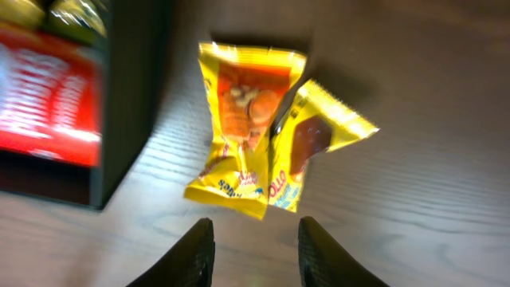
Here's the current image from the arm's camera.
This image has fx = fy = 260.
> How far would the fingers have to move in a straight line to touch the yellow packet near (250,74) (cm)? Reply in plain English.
Straight-line range from the fingertips to the yellow packet near (250,74): 10 cm.
